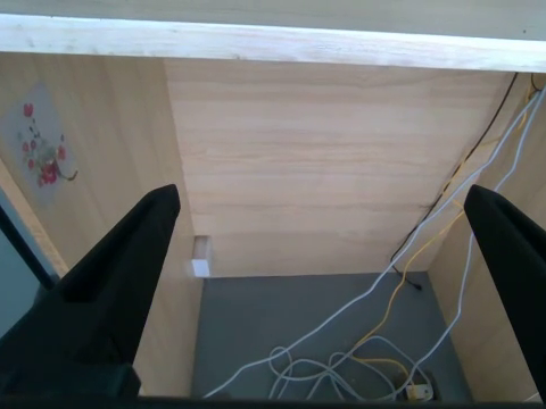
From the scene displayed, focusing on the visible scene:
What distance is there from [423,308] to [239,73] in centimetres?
87.9

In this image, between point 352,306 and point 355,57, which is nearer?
point 355,57

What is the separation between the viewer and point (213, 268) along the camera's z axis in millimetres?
1141

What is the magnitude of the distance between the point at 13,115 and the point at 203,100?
0.480 meters

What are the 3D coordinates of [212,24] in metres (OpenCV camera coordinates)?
(-0.032, -0.094, 0.203)

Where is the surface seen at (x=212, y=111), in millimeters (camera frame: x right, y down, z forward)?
(-121, -182, 764)

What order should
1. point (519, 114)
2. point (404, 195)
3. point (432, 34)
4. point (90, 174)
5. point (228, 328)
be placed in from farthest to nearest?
point (228, 328) > point (404, 195) > point (519, 114) > point (90, 174) > point (432, 34)

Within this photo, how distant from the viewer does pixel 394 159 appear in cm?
88.1

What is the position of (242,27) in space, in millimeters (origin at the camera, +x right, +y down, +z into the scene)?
(-16, -93, 204)

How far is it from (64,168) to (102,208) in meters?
0.089

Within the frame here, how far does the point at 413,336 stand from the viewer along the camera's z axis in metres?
1.079

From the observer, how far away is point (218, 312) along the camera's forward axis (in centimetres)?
110.5

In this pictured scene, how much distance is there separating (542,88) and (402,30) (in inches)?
27.39

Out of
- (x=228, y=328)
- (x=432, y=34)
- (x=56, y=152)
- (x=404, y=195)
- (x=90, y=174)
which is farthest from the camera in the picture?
(x=228, y=328)

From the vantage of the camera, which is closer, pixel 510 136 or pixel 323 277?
pixel 510 136

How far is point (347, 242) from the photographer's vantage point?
1.093 meters

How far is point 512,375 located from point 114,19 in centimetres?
103.3

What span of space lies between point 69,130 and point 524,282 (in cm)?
38.5

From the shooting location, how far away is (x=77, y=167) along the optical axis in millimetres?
382

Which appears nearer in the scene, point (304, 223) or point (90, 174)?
point (90, 174)

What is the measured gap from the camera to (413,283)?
118.4 cm

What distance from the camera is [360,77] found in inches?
28.98

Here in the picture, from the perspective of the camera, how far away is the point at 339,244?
1099 mm
